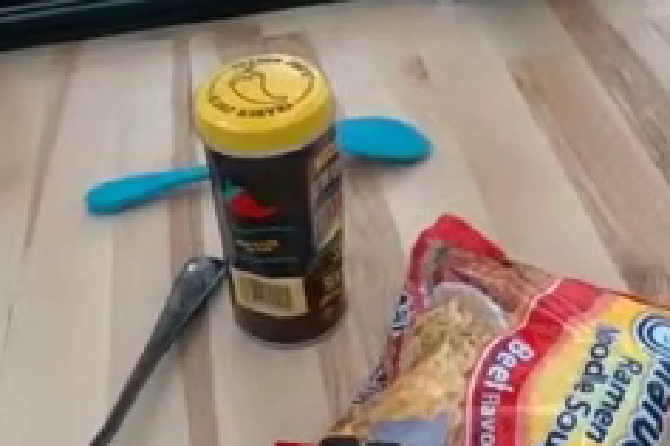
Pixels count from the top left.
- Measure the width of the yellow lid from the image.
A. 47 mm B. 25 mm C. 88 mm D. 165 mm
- A
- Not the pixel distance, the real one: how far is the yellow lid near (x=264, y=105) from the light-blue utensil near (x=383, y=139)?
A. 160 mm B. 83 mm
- A
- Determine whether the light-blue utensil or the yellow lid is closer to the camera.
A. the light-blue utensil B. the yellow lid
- B
